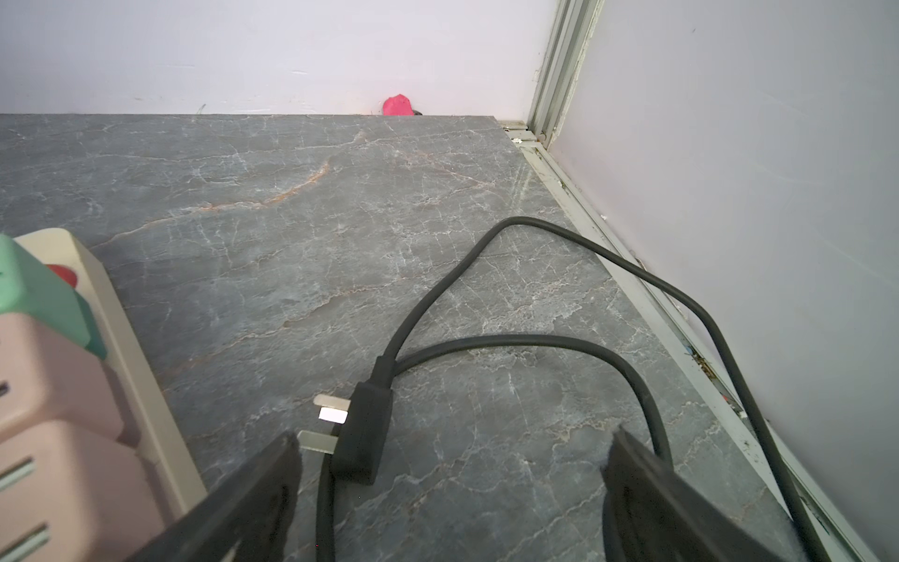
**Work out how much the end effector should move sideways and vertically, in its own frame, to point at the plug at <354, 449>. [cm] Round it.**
left by 4, down by 3

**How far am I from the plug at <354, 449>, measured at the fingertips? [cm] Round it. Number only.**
6

